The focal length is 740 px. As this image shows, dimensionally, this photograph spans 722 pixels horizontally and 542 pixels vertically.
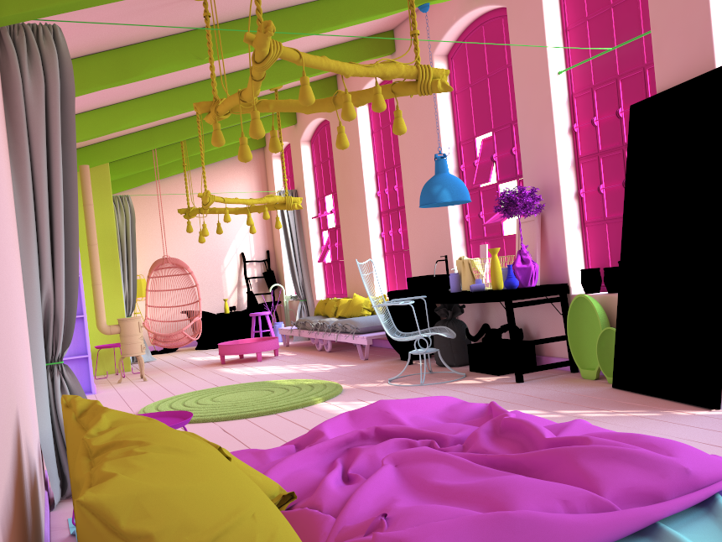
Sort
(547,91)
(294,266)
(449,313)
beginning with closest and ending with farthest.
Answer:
(547,91) < (449,313) < (294,266)

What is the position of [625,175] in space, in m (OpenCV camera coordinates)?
(2.24, -0.80, 6.31)

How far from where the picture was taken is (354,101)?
5447 millimetres

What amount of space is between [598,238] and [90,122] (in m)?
5.37

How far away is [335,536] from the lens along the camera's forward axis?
6.99 ft

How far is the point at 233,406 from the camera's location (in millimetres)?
6445

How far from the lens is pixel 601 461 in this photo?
93.3 inches

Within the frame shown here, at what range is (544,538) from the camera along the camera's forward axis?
2.00m

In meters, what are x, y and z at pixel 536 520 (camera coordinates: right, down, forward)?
(0.48, 0.68, 2.02)

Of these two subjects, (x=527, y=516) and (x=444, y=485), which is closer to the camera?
(x=527, y=516)

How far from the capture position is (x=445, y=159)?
7426 mm

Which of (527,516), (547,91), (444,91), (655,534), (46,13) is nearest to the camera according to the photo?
(527,516)

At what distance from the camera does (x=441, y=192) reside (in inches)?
285

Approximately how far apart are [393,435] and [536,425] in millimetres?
605

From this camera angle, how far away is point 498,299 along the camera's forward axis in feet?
21.8

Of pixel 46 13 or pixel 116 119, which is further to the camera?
pixel 116 119

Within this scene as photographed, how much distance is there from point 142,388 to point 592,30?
6.19 meters

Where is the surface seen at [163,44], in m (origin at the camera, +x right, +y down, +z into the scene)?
(-1.68, -1.92, 6.38)

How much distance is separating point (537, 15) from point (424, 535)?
236 inches

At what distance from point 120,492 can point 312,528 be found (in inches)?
38.1

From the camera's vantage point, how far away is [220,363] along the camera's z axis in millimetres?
10691

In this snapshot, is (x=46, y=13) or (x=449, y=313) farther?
(x=449, y=313)

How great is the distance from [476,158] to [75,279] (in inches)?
202
